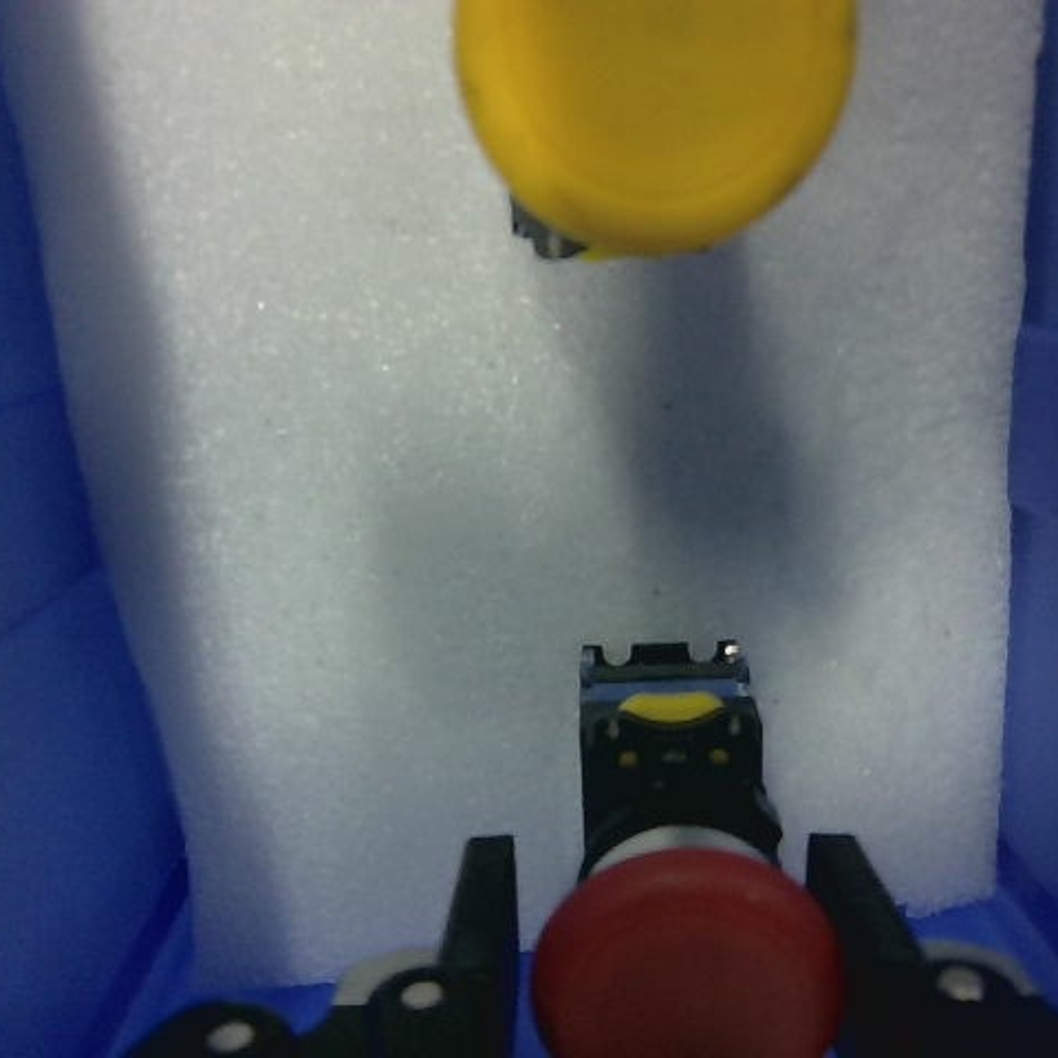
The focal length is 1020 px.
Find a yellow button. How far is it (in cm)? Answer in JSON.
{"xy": [649, 122], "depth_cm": 9.5}
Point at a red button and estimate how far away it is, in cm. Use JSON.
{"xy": [688, 953], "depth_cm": 12.0}
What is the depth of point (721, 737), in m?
0.157
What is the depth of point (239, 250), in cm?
16.8
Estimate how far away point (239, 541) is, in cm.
18.1
